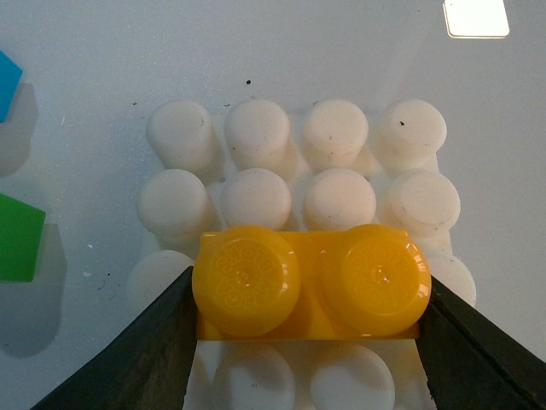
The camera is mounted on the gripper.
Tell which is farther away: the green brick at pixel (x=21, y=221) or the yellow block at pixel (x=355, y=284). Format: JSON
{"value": "green brick"}
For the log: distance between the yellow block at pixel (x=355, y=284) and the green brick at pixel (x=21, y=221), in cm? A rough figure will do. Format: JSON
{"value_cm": 13}
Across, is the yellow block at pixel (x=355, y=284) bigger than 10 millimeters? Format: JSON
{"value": true}
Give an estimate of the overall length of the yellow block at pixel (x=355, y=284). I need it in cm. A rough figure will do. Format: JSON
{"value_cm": 6}
